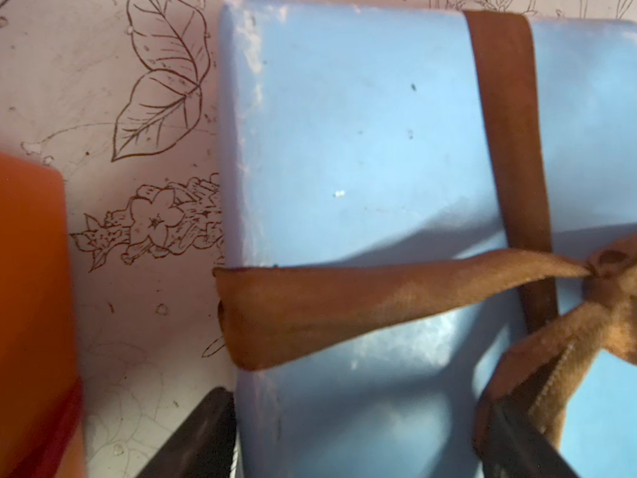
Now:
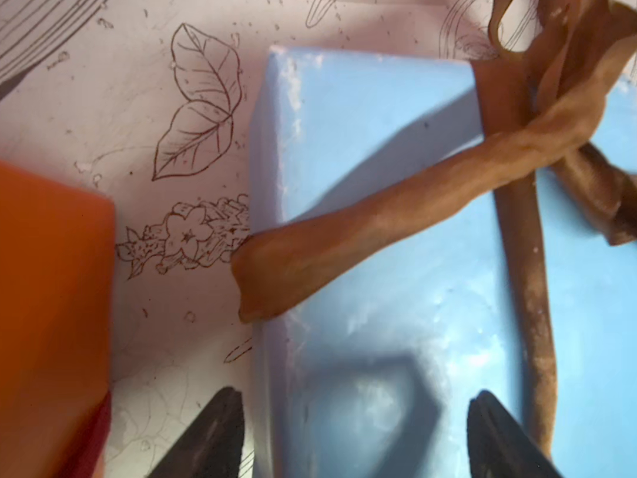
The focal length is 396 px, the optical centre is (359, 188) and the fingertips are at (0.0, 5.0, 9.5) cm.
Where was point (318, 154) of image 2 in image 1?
[285, 126]
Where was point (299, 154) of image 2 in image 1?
[262, 127]
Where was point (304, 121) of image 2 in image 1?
[266, 87]
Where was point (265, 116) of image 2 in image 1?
[223, 83]
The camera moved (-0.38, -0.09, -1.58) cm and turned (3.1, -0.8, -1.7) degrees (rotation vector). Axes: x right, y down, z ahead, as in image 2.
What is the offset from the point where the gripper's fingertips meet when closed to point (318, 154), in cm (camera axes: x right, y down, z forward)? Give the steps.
Match in image 1: (285, 126)
Lens distortion: small
Corrected for the turn = (285, 126) rotated by (-3.1, 0.8, 1.7) degrees = (293, 146)
Parallax in x = 293 - 318 = -25 px
Pixels from centre = 293 - 359 = -66 px
Depth = (focal length * move right - pixels from centre * move ahead) / parallax = (396 * (-0.38) - (-66) * (-1.58)) / (-25) = (-150.48 - 104.28) / (-25) = -254.76 / (-25) = 10.2 cm
Right of the camera = (x - centre x) * depth / focal length = (318 - 359) * 10.2 / 396 = -1.1 cm
Down from the camera = (y - centre y) * depth / focal length = (154 - 188) * 10.2 / 396 = -0.9 cm
From the fingertips = (right, down, depth) - fingertips = (-1.1, -0.9, 10.2) - (0.0, 5.0, 9.5) = (-1.1, -5.9, 0.7) cm
Between the fingers? no
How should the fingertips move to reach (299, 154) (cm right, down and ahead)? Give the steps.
Match in image 1: (262, 127)
Lens distortion: small
Corrected for the turn = (262, 127) rotated by (-3.1, 0.8, 1.7) degrees = (270, 146)
Parallax in x = 270 - 299 = -29 px
Pixels from centre = 270 - 359 = -89 px
Depth = (focal length * move right - pixels from centre * move ahead) / parallax = (396 * (-0.38) - (-89) * (-1.58)) / (-29) = (-150.48 - 140.62) / (-29) = -291.1 / (-29) = 10.0 cm
Right of the camera = (x - centre x) * depth / focal length = (299 - 359) * 10.0 / 396 = -1.5 cm
Down from the camera = (y - centre y) * depth / focal length = (154 - 188) * 10.0 / 396 = -0.9 cm
From the fingertips = (right, down, depth) - fingertips = (-1.5, -0.9, 10.0) - (0.0, 5.0, 9.5) = (-1.5, -5.9, 0.5) cm
Between the fingers? no
